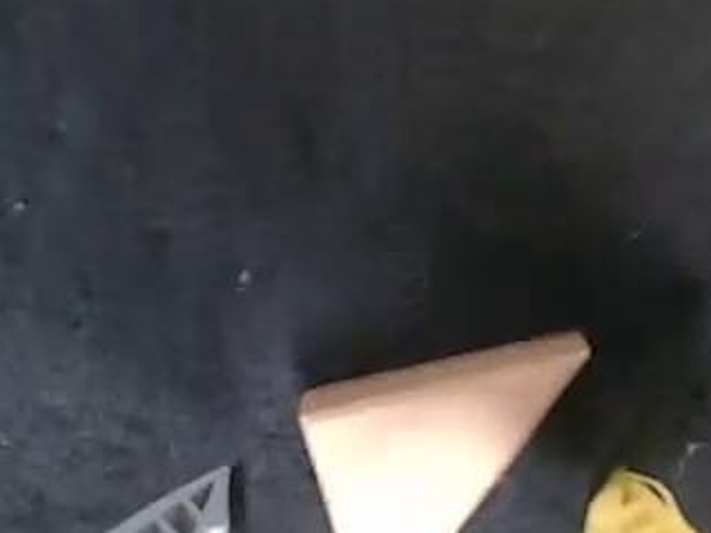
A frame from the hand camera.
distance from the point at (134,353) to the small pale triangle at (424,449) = 0.039 m
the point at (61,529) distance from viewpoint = 0.139 m
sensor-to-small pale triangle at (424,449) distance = 0.120 m
